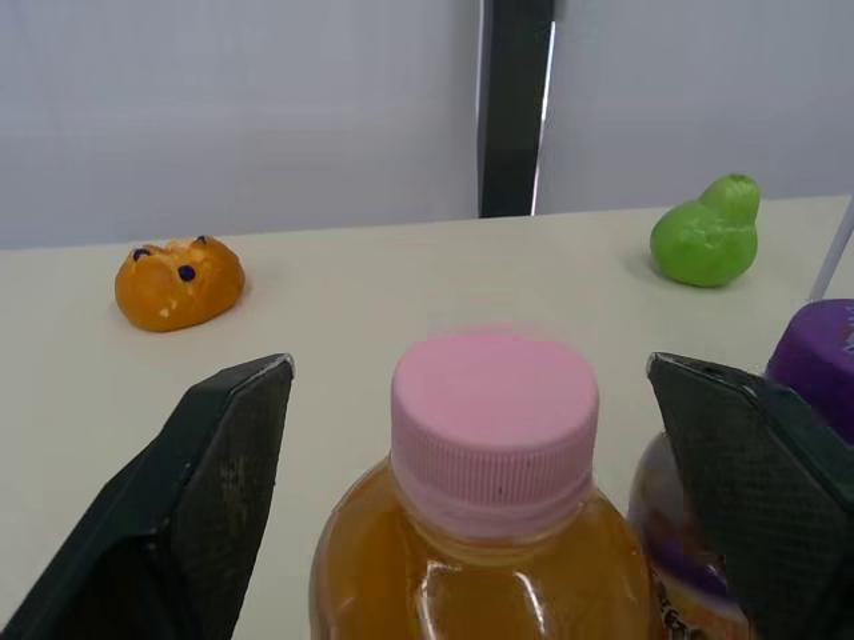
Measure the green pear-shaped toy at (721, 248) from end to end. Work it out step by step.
Real size ≈ 6.7 cm
Opposite edges: (691, 201), (739, 275)
Size in pixels = sqrt((739 - 691)^2 + (275 - 201)^2) = 88 px
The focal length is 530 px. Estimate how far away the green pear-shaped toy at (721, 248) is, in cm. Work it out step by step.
Depth = focal length * real size / size in pixels = 530 * 6.7 / 88 = 40.4 cm
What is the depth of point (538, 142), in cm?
65.2
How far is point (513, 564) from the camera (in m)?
0.076
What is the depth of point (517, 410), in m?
0.073
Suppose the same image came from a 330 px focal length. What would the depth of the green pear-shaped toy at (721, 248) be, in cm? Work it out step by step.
Depth = focal length * real size / size in pixels = 330 * 6.7 / 88 = 25.1 cm
